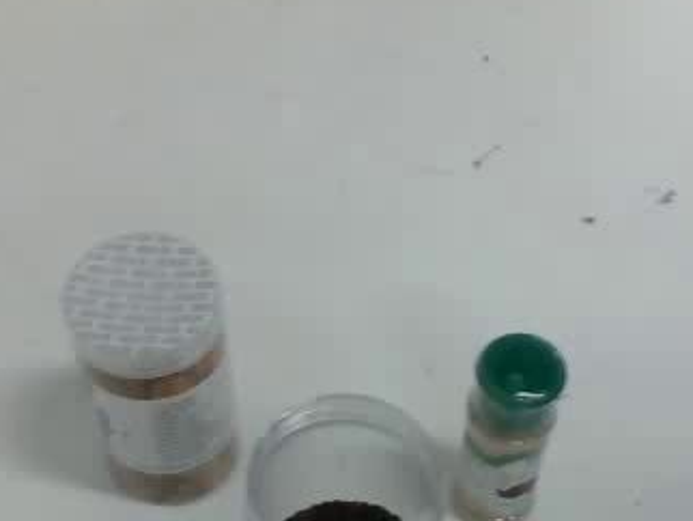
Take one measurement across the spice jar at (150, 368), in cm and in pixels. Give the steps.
Real span ≈ 5.7 cm
Edges: (91, 376), (227, 358)
Apparent span = sqrt((227 - 91)^2 + (376 - 358)^2) = 137 px
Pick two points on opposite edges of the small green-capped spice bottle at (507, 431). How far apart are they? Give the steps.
Real span ≈ 3.3 cm
Edges: (468, 421), (545, 441)
Apparent span = sqrt((545 - 468)^2 + (441 - 421)^2) = 80 px
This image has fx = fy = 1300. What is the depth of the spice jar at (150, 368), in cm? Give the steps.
Distance = focal length * real span / apparent span = 1300 * 5.7 / 137 = 54.1 cm
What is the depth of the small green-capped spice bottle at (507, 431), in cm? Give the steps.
Distance = focal length * real span / apparent span = 1300 * 3.3 / 80 = 53.6 cm
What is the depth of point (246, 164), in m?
0.723
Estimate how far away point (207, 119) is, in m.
0.741
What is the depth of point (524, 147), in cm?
73.0
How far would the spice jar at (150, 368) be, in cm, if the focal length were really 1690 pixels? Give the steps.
Distance = focal length * real span / apparent span = 1690 * 5.7 / 137 = 70.3 cm
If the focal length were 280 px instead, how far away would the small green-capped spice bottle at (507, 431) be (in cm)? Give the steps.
Distance = focal length * real span / apparent span = 280 * 3.3 / 80 = 11.6 cm
